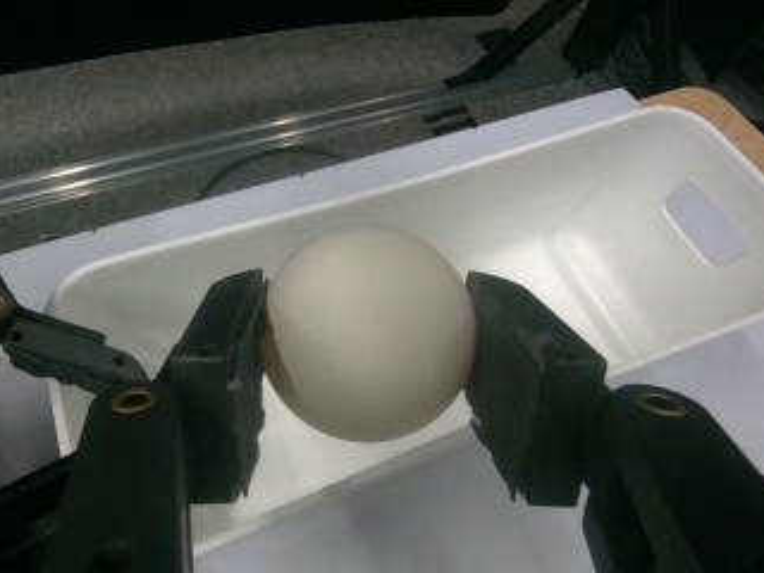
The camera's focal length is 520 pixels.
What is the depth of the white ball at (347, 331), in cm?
9.1
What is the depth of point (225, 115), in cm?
128.1
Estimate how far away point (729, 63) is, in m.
1.050
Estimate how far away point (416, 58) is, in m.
1.382
